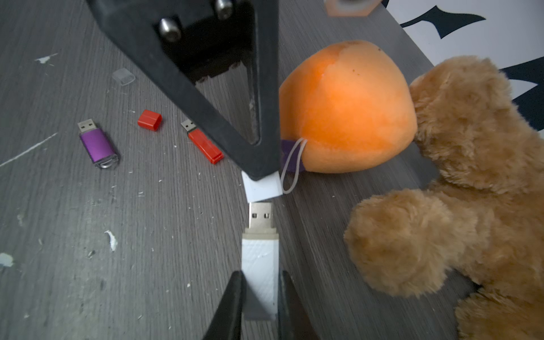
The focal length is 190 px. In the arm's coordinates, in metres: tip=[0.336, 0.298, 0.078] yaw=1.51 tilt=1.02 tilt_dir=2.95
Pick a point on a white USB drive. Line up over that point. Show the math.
White USB drive: pixel (260, 259)
Going straight down, the gripper lands at: (263, 280)
Error right in the image ≈ -0.004 m
Error up in the image ≈ 0.008 m
Image right, in the arm's axes = (cos(yaw), sin(yaw)) = (cos(1.51), sin(1.51)) = (0.061, 0.998)
Image up, in the arm's axes = (-sin(yaw), cos(yaw)) = (-0.998, 0.061)
Move = error right · image right + error up · image up = -0.004 · (0.061, 0.998) + 0.008 · (-0.998, 0.061) = (-0.008, -0.004) m
New position = tip + move = (0.336, 0.298) + (-0.008, -0.004) = (0.328, 0.294) m
Length of the move = √((-0.008)² + (-0.004)²) = 0.009 m
Lined up before moving (within 0.02 m)? 0.009 < 0.02, so yes
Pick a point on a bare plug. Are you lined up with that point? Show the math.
Bare plug: pixel (261, 216)
Going straight down, the gripper lands at: (263, 280)
Error right in the image ≈ -0.006 m
Error up in the image ≈ 0.025 m
Image right, in the arm's axes = (cos(yaw), sin(yaw)) = (cos(1.51), sin(1.51)) = (0.061, 0.998)
Image up, in the arm's axes = (-sin(yaw), cos(yaw)) = (-0.998, 0.061)
Move = error right · image right + error up · image up = -0.006 · (0.061, 0.998) + 0.025 · (-0.998, 0.061) = (-0.025, -0.004) m
New position = tip + move = (0.336, 0.298) + (-0.025, -0.004) = (0.311, 0.294) m
Length of the move = √((-0.025)² + (-0.004)²) = 0.025 m
Lined up (within 0.02 m)? 0.025 ≥ 0.02, so no
